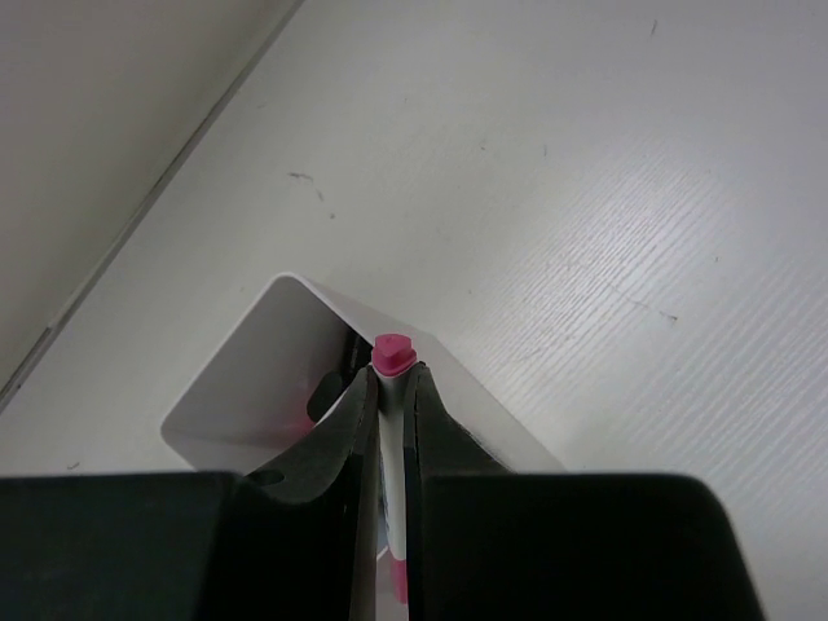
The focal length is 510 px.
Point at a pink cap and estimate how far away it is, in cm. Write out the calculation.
Pixel: (392, 356)
Endpoints: (371, 355), (415, 355)
Size in pixels = 415 − 371 = 44 px
Actual size ≈ 1.2 cm
Distance = focal length × actual size / size in pixels = 510 × 1.2 / 44 = 13.9 cm
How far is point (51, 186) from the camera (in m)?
0.424
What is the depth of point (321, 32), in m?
0.409
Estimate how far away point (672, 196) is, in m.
0.273
